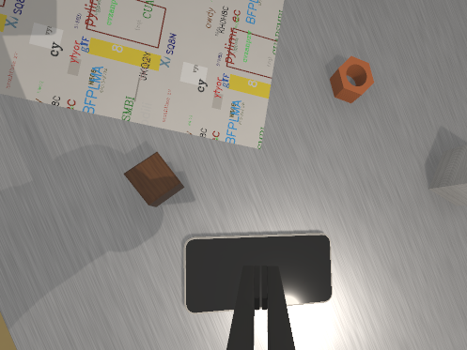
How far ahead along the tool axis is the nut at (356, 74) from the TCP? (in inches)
9.7 in.
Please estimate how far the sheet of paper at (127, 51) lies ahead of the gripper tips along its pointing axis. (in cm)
21.6 cm.
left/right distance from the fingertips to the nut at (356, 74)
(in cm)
11.0 cm to the right.
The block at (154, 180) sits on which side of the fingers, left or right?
Left.
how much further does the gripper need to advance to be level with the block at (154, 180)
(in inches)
4.1 in.
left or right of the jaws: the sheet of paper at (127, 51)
Left.
